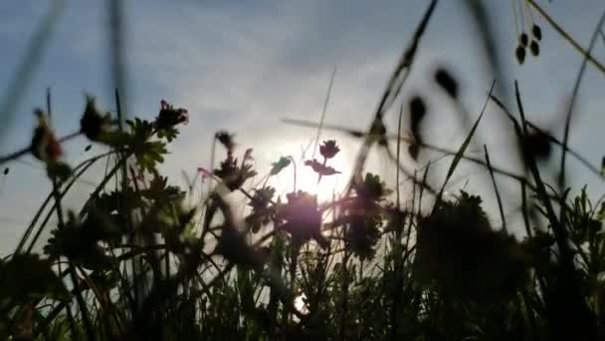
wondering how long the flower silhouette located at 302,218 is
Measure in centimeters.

Around 2.2 centimeters.

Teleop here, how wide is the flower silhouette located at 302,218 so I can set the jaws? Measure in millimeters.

Around 14 millimeters.

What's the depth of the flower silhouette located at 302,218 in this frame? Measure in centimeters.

Around 36.4 centimeters.

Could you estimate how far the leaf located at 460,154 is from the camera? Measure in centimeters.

Around 34.7 centimeters.

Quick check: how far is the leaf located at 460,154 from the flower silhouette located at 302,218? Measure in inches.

Around 2.3 inches.

